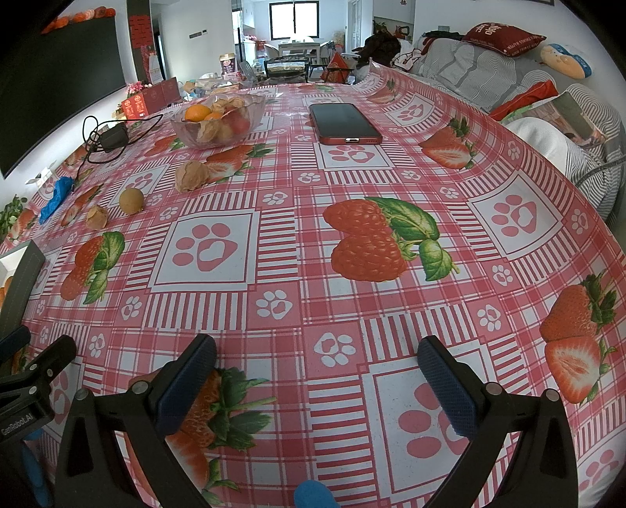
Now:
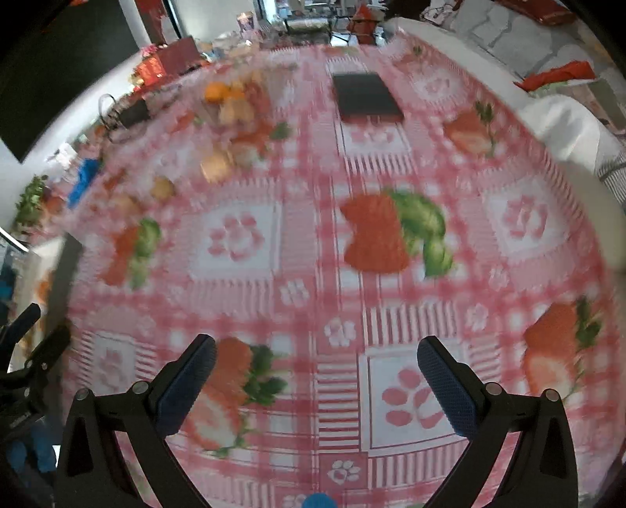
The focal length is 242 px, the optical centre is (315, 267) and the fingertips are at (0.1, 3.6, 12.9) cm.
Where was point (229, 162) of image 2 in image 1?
[204, 178]
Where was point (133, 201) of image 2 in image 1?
[102, 215]
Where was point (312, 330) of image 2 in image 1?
[298, 346]
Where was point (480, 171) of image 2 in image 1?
[462, 181]
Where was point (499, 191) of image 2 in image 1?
[485, 196]
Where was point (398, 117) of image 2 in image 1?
[376, 138]
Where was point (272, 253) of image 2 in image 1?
[247, 262]
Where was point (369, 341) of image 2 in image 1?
[373, 355]
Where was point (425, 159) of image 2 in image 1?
[406, 172]
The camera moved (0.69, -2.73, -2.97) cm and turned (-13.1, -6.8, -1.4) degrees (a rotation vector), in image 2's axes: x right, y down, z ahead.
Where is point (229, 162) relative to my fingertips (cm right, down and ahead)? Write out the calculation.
In image 1: (204, 178)
Lens distortion: noticeable, but triangulation still works here
Corrected for the turn = (204, 178) rotated by (13.1, 6.8, 1.4) degrees = (229, 112)
Disparity in y = 112 - 162 = -50 px
Pixels from centre = 112 - 267 = -155 px
Depth = (focal length * move down - pixels from centre * move ahead) / disparity = (242 * (-2.73) - (-155) * (-2.97)) / (-50) = (-660.66 - 460.35) / (-50) = -1121.01 / (-50) = 22.4 cm
Right of the camera: about -8.9 cm
Down from the camera: about -10.9 cm
Offset = (right, down, depth) - fingertips = (-8.9, -10.9, 22.4) - (0.1, 3.6, 12.9) = (-9.0, -14.5, 9.5) cm
Would the fingertips close on that exact spot? no
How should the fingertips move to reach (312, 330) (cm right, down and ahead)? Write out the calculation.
In image 1: (298, 346)
Lens distortion: small
Corrected for the turn = (298, 346) rotated by (13.1, 6.8, 1.4) degrees = (326, 288)
Disparity in y = 288 - 330 = -42 px
Pixels from centre = 288 - 267 = 21 px
Depth = (focal length * move down - pixels from centre * move ahead) / disparity = (242 * (-2.73) - 21 * (-2.97)) / (-42) = (-660.66 - (-62.37)) / (-42) = -598.29 / (-42) = 14.2 cm
Right of the camera: about -0.2 cm
Down from the camera: about 3.9 cm
Offset = (right, down, depth) - fingertips = (-0.2, 3.9, 14.2) - (0.1, 3.6, 12.9) = (-0.3, 0.3, 1.3) cm
Would the fingertips close on that exact spot? maybe
